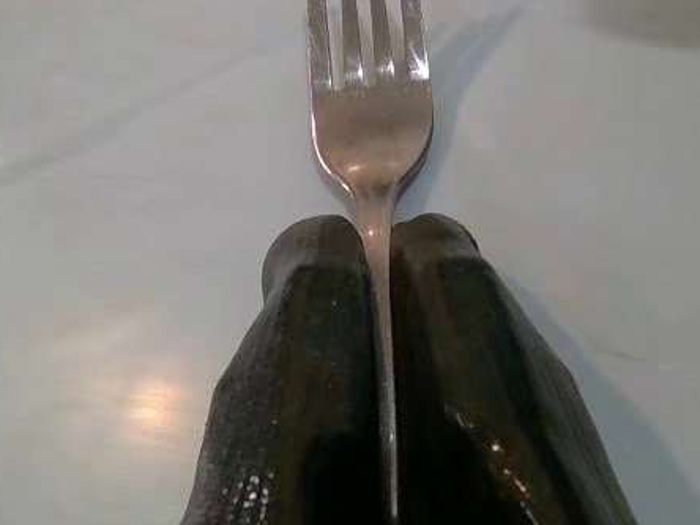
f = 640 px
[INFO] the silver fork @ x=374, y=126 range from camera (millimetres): 128
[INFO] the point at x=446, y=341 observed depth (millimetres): 70
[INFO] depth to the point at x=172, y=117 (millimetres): 150
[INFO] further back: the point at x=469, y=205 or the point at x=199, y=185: point at x=199, y=185
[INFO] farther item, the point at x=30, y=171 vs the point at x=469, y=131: point at x=30, y=171
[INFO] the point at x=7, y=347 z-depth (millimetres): 123
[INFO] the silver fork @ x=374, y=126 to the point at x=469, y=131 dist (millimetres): 19
